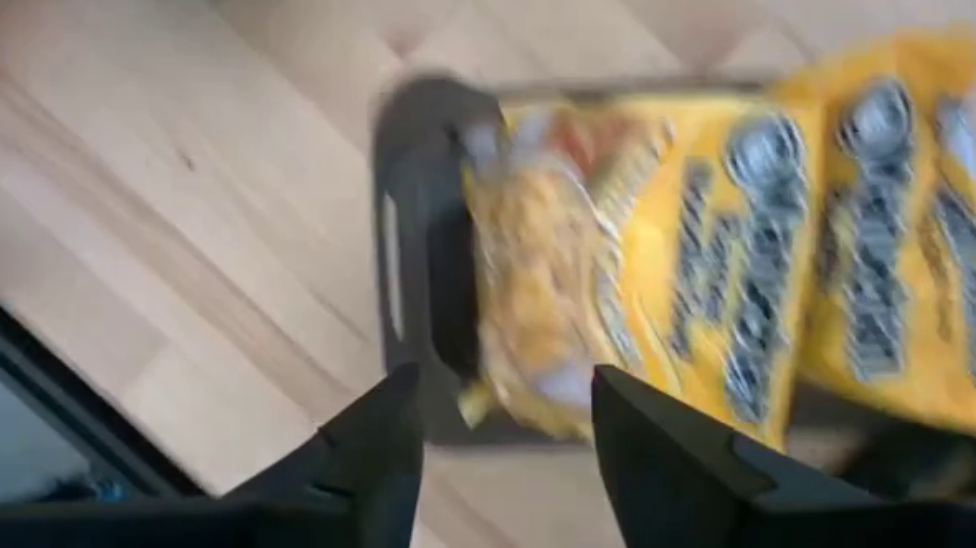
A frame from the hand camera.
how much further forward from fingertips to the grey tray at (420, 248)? 170 millimeters.
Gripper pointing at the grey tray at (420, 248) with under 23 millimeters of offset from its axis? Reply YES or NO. NO.
